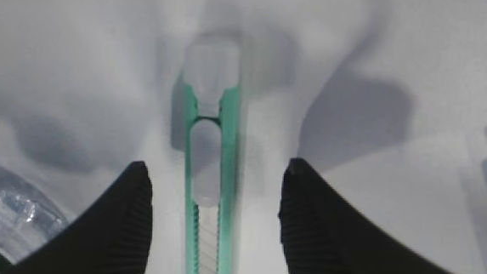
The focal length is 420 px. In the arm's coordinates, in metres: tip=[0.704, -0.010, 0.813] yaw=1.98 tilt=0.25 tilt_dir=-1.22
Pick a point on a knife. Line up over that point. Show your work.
Knife: at (211, 195)
Going straight down, the gripper lands at: (213, 167)
Error right in the picture ≈ -0.001 m
Error up in the picture ≈ -0.009 m
Picture right, in the arm's axes = (cos(yaw), sin(yaw)) = (cos(1.98), sin(1.98)) = (-0.398, 0.917)
Picture up, in the arm's axes = (-sin(yaw), cos(yaw)) = (-0.917, -0.398)
Move = error right × picture right + error up × picture up = -0.001 × (-0.398, 0.917) + (-0.009) × (-0.917, -0.398) = (0.009, 0.003) m
Target = tip + move = (0.704, -0.010) + (0.009, 0.003) = (0.713, -0.007) m
Length of the move = √(0.009² + 0.003²) = 0.009 m
Lined up to begin with (within 0.02 m)? 0.009 < 0.02, so yes
